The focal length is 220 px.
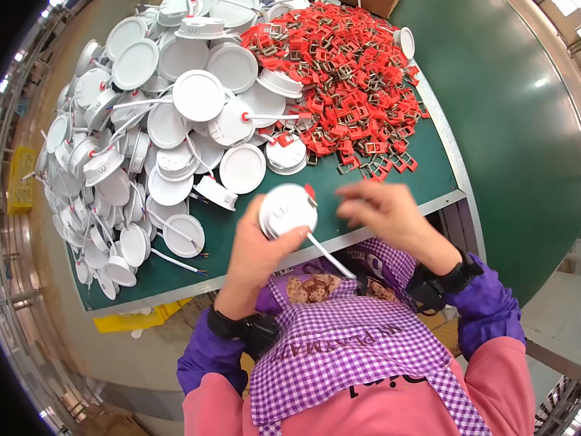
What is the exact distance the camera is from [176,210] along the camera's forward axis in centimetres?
31.9

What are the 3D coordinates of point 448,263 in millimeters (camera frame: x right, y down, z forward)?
(190, 57, 218)

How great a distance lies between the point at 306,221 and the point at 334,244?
88mm

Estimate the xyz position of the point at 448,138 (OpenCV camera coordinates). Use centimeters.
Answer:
(29.5, -15.4, 32.6)

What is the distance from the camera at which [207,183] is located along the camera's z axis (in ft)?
0.95

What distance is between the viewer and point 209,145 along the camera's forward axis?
11.99 inches

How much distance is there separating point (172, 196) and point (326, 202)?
0.24 metres

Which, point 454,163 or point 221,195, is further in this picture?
point 454,163

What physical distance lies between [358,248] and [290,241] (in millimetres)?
242

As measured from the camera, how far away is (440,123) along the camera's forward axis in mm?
324

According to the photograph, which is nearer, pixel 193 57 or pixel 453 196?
pixel 193 57

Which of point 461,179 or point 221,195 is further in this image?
point 461,179

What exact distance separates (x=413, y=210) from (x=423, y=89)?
292 millimetres

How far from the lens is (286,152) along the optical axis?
0.32 m

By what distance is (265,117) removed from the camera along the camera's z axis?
0.918 feet

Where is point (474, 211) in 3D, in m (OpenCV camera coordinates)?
(0.360, -0.011, 0.329)

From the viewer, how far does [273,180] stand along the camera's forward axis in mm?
344

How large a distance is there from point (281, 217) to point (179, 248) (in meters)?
0.19

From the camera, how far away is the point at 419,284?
252 millimetres

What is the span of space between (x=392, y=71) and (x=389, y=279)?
0.39 metres

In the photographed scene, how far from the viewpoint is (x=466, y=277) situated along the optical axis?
0.21 m
